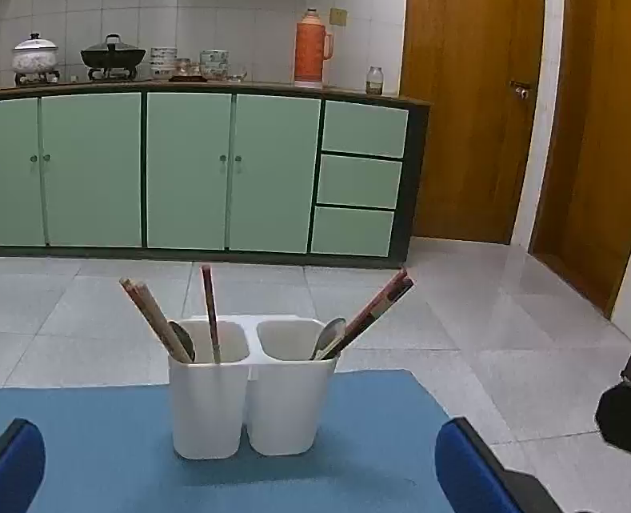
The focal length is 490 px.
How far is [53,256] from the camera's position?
205.3cm

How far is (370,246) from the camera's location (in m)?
2.268

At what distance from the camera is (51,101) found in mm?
1787

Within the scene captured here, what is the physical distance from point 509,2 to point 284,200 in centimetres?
184.6

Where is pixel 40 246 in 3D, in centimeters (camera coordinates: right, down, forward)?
(-126.1, -6.1, 201.9)

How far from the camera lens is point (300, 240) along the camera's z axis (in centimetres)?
220.6

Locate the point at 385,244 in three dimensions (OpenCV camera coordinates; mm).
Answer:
(324, -57, 2270)

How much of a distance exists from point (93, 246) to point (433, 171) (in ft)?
6.191

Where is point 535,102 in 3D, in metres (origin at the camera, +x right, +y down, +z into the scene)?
(1.377, -0.952, 2.717)

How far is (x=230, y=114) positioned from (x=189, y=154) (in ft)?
0.789

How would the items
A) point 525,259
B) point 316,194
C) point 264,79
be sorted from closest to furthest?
point 316,194, point 264,79, point 525,259

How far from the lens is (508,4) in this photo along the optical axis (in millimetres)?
2465

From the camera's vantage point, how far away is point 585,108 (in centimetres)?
256.2

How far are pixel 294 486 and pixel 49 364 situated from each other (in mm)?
1196

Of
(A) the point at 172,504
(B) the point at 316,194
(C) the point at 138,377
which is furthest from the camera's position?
(B) the point at 316,194

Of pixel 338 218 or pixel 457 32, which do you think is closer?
pixel 338 218

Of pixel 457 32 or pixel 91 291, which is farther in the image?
pixel 457 32

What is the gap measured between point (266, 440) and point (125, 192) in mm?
1790

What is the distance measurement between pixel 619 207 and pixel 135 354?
2.433 m

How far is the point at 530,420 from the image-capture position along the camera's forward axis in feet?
4.469

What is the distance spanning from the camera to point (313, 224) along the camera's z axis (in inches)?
86.00

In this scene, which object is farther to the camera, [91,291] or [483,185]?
[483,185]

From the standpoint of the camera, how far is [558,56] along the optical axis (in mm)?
2487
